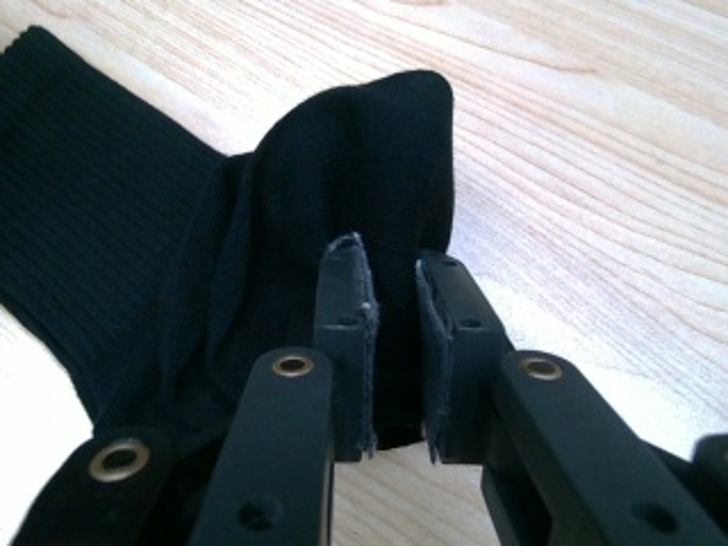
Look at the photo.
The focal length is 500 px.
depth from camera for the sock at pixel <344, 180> around 11.0 cm
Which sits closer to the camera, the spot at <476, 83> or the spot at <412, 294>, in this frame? the spot at <412, 294>
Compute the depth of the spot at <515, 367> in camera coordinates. around 7.3 cm
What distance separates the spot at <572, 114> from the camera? around 17.8 cm
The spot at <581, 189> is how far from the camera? around 16.7 cm
